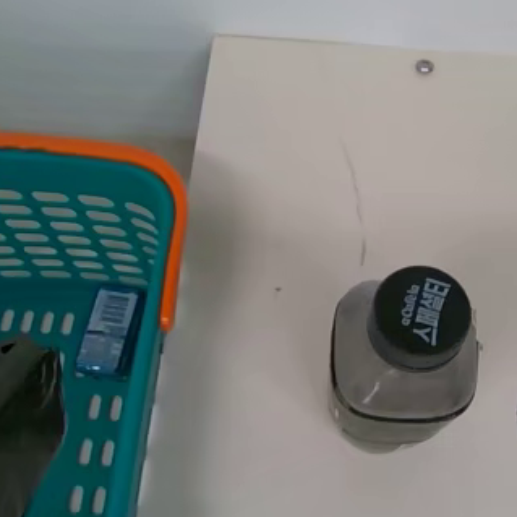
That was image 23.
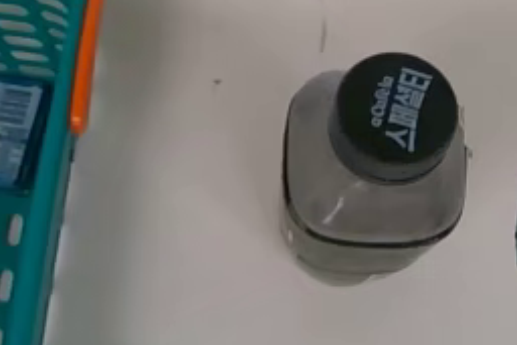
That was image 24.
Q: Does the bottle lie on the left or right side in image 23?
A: right
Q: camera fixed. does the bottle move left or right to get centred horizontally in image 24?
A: left
